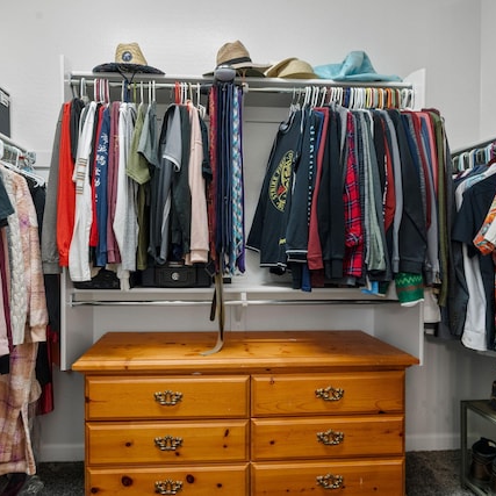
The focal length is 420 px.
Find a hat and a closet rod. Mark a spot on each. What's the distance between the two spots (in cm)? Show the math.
Hat: pixel (353, 70), depth ≈ 195.5 cm
Closet rod: pixel (248, 83), depth ≈ 192.5 cm
Offset across the image ≈ 50.0 cm
Depth offset = 195.5 − 192.5 = 3.0 cm
Straight-line distance = √(offset across the image² + depth offset²) = √(50.0² + 3.0²) = 50.1 cm
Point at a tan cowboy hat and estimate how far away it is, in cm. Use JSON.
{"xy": [128, 60], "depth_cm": 187.2}
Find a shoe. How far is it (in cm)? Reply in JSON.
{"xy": [482, 461], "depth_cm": 195.1}
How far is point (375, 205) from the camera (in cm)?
166.2
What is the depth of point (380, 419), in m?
1.742
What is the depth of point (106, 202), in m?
1.697
